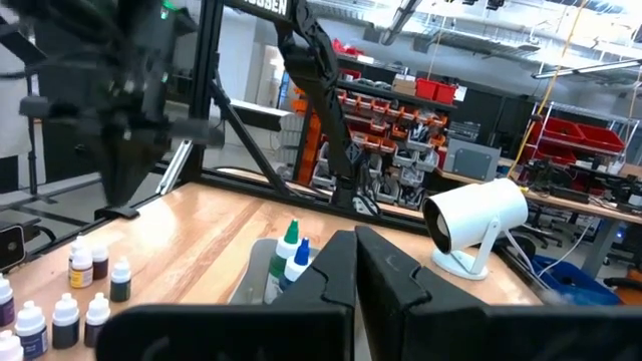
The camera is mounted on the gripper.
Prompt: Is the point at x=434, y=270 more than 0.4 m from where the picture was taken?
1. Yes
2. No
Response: 1

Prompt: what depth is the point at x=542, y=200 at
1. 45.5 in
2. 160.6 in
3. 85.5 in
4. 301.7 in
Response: 3

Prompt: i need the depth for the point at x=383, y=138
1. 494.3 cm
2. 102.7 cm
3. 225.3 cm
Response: 3

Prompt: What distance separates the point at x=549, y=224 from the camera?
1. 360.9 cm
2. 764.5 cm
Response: 1

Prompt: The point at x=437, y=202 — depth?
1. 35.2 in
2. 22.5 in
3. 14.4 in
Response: 2

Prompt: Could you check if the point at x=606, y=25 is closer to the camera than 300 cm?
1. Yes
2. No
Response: 2

